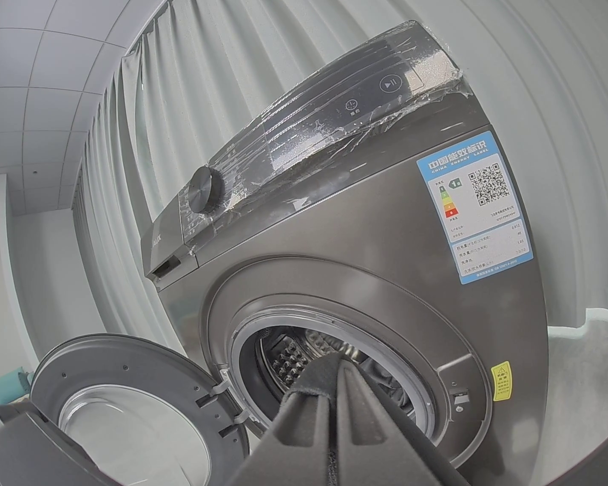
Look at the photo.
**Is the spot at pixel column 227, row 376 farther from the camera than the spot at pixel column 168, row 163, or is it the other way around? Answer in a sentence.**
The more distant is the spot at pixel column 168, row 163.

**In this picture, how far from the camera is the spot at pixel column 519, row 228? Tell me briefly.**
126 millimetres, roughly.

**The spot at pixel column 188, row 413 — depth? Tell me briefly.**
Around 315 millimetres.

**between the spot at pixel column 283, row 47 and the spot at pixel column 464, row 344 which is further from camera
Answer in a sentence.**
The spot at pixel column 283, row 47 is the more distant one.

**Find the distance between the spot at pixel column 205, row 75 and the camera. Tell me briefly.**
Roughly 955 millimetres from the viewpoint.

